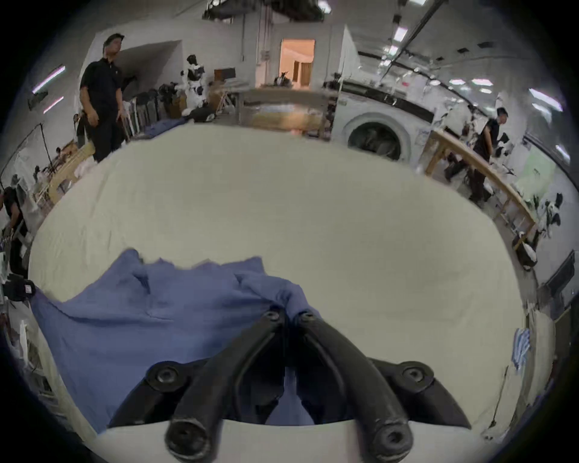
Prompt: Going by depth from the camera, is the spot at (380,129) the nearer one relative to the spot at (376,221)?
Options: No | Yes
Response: No

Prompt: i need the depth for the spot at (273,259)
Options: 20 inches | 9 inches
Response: 9 inches

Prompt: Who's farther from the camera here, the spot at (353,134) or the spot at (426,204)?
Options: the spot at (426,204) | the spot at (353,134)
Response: the spot at (353,134)

